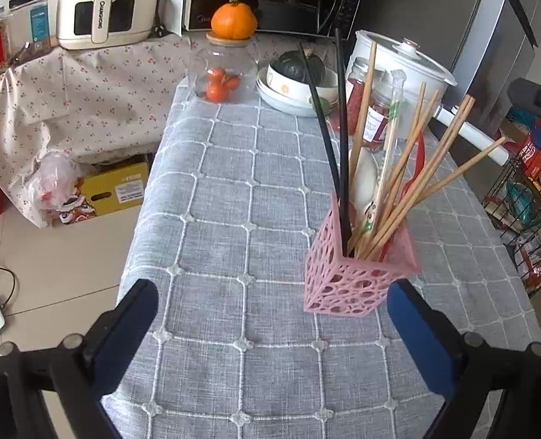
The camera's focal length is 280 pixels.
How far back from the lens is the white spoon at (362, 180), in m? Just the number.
0.221

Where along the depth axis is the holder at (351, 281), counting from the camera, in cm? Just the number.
21.2

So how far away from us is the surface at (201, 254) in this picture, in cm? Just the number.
27.9

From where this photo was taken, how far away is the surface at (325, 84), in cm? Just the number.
48.1

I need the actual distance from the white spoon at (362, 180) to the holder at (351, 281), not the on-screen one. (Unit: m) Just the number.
0.084

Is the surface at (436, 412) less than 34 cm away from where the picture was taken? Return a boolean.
True

